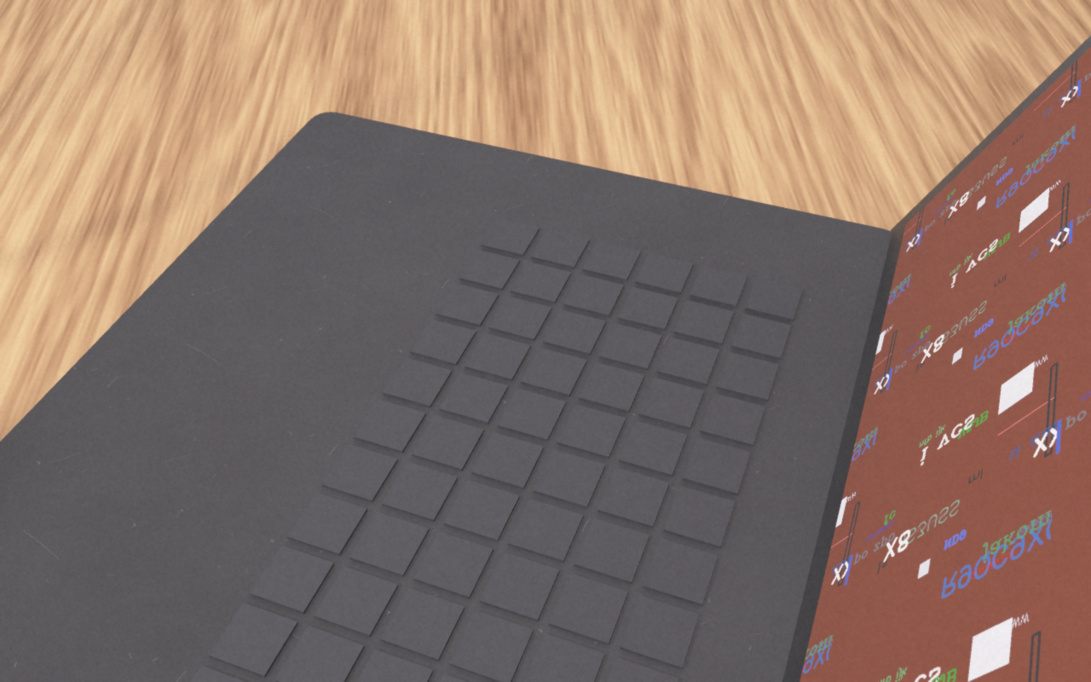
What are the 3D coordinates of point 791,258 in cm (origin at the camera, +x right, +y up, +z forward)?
(8.6, 2.9, 37.9)

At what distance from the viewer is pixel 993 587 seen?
0.206m

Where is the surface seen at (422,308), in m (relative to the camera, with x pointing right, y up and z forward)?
(-0.041, 0.011, 0.362)

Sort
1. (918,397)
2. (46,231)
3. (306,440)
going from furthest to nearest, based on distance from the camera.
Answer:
1. (46,231)
2. (306,440)
3. (918,397)

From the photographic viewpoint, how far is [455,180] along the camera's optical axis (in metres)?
0.414

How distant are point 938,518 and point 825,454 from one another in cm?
7.7

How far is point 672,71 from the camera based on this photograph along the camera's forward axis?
492 mm

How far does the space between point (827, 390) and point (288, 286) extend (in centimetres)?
18.1

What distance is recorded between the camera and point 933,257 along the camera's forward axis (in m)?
0.334

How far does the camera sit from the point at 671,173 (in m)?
0.436

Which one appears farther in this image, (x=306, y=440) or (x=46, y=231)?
(x=46, y=231)

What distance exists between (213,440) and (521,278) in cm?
11.4

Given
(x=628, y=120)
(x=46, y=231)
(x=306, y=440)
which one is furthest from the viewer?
(x=628, y=120)

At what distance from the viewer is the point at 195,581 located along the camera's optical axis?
0.287 metres

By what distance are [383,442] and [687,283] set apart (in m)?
0.119

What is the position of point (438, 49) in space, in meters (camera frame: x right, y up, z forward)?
(-0.050, 0.136, 0.507)

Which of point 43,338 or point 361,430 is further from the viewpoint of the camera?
point 43,338

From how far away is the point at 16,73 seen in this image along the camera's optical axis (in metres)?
0.496

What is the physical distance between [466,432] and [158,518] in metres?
0.089

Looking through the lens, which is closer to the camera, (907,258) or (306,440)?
(306,440)

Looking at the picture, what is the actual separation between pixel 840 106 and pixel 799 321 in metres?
0.154

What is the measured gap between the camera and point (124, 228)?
1.358ft

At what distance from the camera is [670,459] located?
0.314 m
